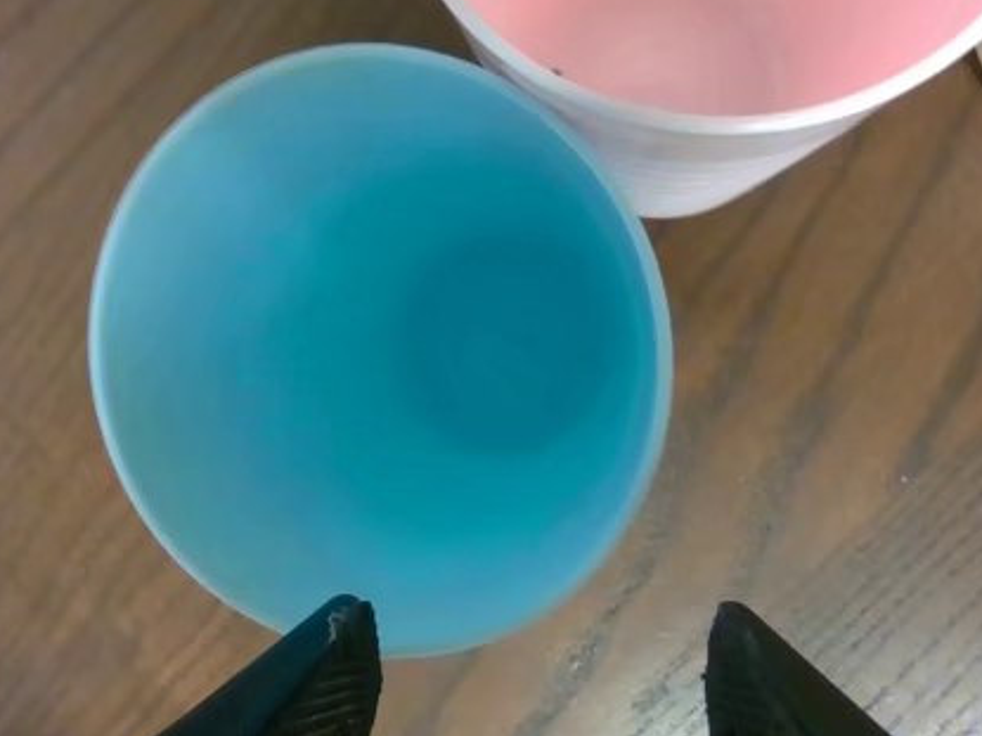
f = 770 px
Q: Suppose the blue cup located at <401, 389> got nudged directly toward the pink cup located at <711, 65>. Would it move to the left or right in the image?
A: Right.
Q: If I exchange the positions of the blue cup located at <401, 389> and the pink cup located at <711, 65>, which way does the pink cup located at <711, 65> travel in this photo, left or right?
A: Left.
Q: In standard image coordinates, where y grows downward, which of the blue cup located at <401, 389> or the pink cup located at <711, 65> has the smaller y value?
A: The pink cup.
